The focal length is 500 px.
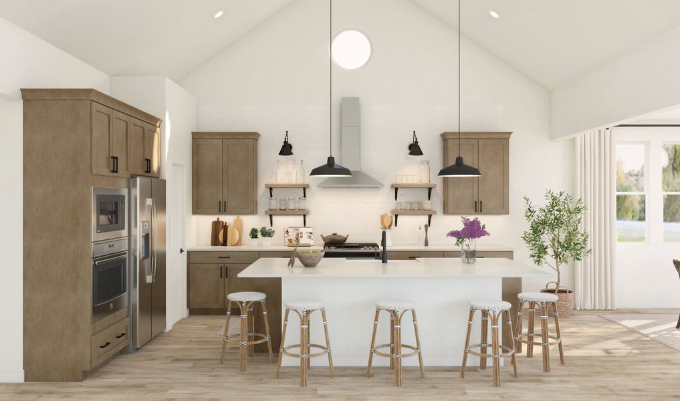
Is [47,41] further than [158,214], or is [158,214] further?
[158,214]

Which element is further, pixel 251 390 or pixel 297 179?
pixel 297 179

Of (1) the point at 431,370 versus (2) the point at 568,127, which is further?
(2) the point at 568,127

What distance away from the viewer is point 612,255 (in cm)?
709

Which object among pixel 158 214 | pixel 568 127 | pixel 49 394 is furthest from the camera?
pixel 568 127

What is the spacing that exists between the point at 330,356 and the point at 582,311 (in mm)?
4406

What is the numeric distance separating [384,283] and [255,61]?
4.29 m

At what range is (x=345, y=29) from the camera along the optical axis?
24.3ft

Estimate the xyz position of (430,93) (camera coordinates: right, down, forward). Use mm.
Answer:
(1353, -1597, 7422)

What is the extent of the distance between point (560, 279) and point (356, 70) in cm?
431

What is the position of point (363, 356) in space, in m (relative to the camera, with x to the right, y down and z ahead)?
(0.22, 1.46, 4.66)

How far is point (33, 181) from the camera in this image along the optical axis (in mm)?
4215

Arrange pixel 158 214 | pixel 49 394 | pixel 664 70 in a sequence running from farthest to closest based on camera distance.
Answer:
pixel 158 214, pixel 664 70, pixel 49 394

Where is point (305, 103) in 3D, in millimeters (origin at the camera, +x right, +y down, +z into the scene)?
(-506, -1443, 7395)

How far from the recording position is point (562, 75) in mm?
6703

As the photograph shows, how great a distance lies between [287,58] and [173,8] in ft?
7.34

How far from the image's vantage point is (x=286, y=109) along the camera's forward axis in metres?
7.39

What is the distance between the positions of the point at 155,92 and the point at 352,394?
4175mm

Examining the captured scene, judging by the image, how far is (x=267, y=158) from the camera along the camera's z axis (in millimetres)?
7387

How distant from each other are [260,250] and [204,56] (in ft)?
9.64

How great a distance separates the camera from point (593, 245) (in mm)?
7129

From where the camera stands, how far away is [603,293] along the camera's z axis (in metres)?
7.09

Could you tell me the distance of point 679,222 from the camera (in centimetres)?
739
